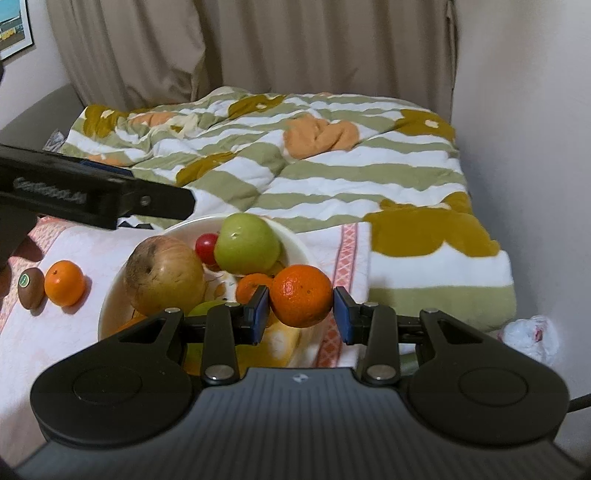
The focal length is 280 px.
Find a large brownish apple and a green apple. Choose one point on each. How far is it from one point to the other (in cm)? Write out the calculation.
Large brownish apple: pixel (164, 277), depth ≈ 18.4 cm
Green apple: pixel (246, 248), depth ≈ 21.5 cm
Offset across the image ≈ 6.1 cm
Depth offset = 21.5 - 18.4 = 3.1 cm
Straight-line distance = √(offset across the image² + depth offset²) = √(6.1² + 3.1²) = 6.8 cm
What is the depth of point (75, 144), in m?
0.923
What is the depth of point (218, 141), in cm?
85.9
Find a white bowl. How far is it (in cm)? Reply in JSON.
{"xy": [108, 299], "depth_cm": 20.4}
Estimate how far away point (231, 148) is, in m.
0.808
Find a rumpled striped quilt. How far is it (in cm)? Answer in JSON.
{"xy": [332, 177], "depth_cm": 67.1}
